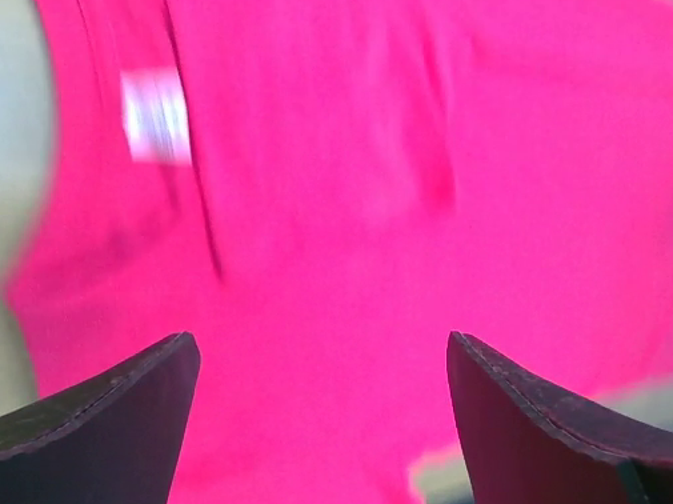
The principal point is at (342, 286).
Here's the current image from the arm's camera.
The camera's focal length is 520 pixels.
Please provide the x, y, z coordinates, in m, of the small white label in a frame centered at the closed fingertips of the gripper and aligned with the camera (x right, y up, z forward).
(-0.080, 0.103, 0.086)
